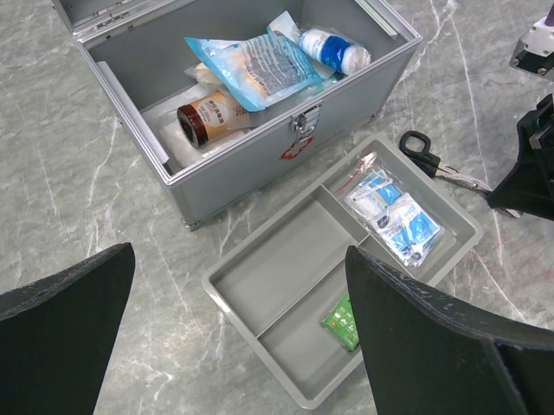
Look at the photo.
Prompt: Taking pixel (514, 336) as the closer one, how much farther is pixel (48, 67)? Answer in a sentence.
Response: How much farther pixel (48, 67) is than pixel (514, 336) from the camera: 36.3 cm.

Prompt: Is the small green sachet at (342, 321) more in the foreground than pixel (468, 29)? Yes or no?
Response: yes

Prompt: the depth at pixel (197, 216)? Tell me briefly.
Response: The depth of pixel (197, 216) is 35.4 cm.

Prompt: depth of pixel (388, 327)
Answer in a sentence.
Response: In this image, the depth of pixel (388, 327) is roughly 10.5 cm.

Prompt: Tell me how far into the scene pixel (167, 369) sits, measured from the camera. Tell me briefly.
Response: Pixel (167, 369) has a depth from the camera of 32.8 cm.

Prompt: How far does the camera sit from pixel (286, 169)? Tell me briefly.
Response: The camera depth at pixel (286, 169) is 39.7 cm.

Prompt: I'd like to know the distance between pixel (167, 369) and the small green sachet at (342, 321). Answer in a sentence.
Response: The straight-line distance between pixel (167, 369) and the small green sachet at (342, 321) is 16.3 cm.

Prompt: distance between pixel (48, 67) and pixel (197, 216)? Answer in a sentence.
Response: Measured in 3D, the distance from pixel (48, 67) to pixel (197, 216) is 27.6 cm.

